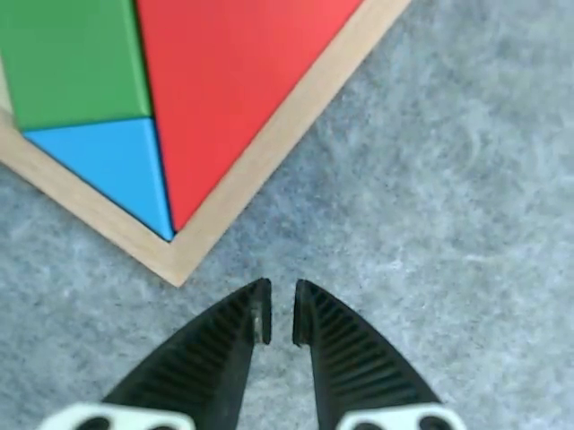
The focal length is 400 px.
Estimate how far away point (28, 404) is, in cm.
13.2
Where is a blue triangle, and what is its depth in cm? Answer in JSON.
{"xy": [114, 154], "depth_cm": 10.9}
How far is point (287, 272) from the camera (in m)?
0.13
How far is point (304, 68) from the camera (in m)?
0.11
